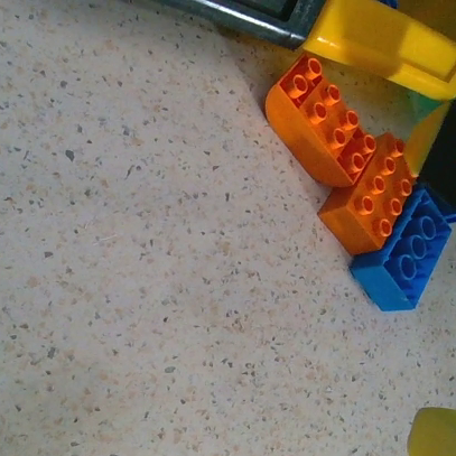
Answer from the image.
> If the gripper must avoid moving toward the orange lego at (307, 112), should it shift left or right in the camera image?
left
> Is the orange lego at (307, 112) closest to the left or right edge of the photo?
right
